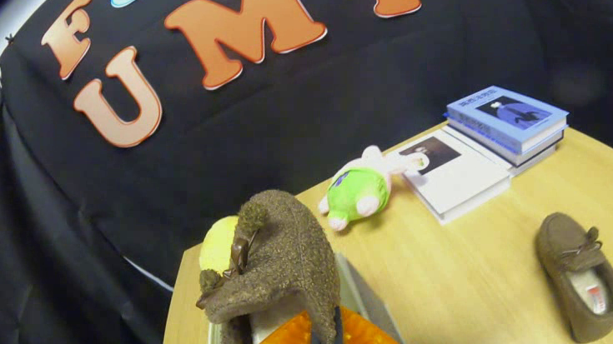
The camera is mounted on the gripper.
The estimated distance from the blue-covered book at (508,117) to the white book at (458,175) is 0.180 metres.
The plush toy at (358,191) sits 0.466 metres from the camera.
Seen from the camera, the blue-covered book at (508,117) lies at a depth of 0.430 metres.
